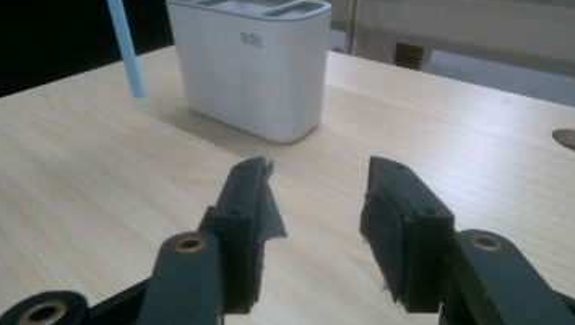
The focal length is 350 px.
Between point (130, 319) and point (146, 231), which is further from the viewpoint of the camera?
point (146, 231)

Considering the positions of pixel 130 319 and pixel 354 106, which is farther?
pixel 354 106

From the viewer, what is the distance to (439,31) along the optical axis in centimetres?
148.5

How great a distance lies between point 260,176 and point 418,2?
1627mm

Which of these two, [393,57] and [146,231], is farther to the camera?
[393,57]

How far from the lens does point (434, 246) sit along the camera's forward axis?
7.4 cm

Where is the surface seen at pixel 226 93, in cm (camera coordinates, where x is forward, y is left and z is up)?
(32.9, 5.7, 6.4)

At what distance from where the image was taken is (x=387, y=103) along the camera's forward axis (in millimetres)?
397

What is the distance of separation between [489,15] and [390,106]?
127.4cm

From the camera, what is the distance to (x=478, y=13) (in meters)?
1.371

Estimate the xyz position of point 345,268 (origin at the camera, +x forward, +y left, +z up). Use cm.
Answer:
(21.5, -3.5, -6.5)

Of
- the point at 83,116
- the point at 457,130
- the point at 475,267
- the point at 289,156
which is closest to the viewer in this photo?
the point at 475,267

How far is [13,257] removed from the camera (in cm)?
22.2

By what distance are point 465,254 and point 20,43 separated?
34.47 inches

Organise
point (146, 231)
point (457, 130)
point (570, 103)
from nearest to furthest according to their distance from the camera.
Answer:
point (146, 231)
point (457, 130)
point (570, 103)

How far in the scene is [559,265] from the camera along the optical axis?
0.216 metres

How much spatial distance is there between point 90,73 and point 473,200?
0.475 m

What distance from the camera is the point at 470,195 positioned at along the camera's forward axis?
0.882 ft

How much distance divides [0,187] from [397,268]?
1.055 feet

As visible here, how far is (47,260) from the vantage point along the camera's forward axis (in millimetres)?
220

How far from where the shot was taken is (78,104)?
0.394 m

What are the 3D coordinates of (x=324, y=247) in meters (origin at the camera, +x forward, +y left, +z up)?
(0.228, -0.024, -0.055)

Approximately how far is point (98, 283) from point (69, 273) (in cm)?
2.2
